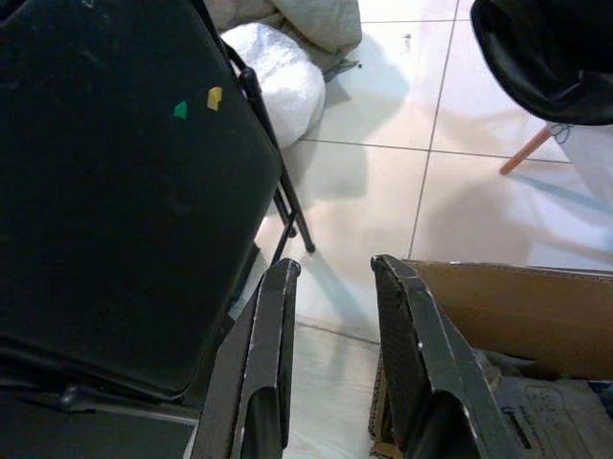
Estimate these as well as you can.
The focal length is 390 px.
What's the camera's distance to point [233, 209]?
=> Approx. 49.4 centimetres
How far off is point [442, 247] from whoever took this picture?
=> Approx. 86.3 centimetres
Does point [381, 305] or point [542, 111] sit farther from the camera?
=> Point [542, 111]
